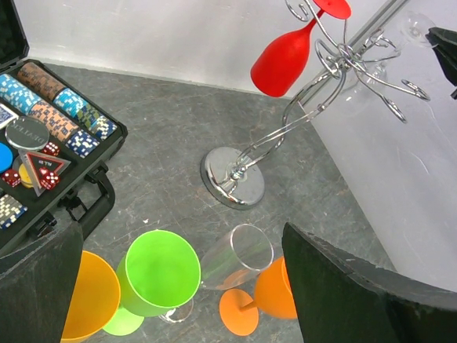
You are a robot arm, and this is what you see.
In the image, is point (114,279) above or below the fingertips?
In the image, point (114,279) is below the fingertips.
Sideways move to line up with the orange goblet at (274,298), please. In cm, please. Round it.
11 cm right, more or less.
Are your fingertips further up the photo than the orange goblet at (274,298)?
Yes.
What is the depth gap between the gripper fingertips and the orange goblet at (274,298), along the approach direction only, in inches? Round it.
3 in from the fingertips.
